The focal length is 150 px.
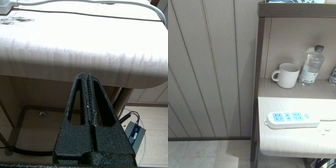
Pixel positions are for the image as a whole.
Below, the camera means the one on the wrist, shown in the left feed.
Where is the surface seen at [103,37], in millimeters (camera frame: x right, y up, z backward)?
(32, 81, -267)

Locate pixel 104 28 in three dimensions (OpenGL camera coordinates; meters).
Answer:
(0.037, 0.104, -0.285)

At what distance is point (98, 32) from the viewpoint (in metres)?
0.276

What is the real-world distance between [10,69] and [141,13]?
29.5 centimetres

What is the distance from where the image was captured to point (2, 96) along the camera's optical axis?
694 mm

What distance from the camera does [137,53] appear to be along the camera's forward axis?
0.261 meters

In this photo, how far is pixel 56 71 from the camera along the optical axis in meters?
0.274

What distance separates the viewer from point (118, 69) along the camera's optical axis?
26.5 centimetres

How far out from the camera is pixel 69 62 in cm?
25.9

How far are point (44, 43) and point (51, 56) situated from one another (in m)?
0.025

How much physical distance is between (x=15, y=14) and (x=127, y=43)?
0.225m

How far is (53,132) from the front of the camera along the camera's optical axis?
36.35 inches

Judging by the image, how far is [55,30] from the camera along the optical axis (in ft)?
0.882

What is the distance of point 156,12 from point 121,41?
0.139 meters

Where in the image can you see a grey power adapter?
(135, 136)
